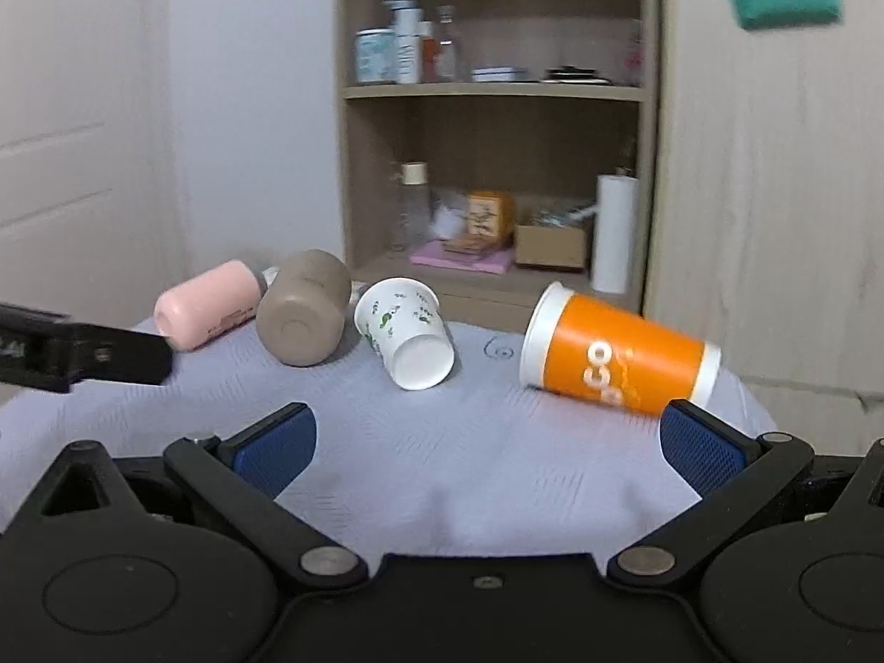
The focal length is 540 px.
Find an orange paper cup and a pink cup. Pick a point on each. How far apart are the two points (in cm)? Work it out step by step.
Orange paper cup: pixel (619, 357), depth ~ 35.9 cm
Pink cup: pixel (206, 314), depth ~ 45.0 cm
Difference in the image plane ~ 35.2 cm
Depth difference = 45.0 - 35.9 = 9.1 cm
Straight-line distance = sqrt(difference in the image plane**2 + depth difference**2) = sqrt(35.2**2 + 9.1**2) = 36.4 cm
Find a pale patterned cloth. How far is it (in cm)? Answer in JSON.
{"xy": [464, 435], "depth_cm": 36.3}
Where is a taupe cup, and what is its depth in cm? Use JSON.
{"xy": [302, 317], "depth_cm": 41.5}
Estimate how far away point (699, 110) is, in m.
0.581
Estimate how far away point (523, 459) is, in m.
0.338
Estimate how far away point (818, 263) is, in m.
0.585
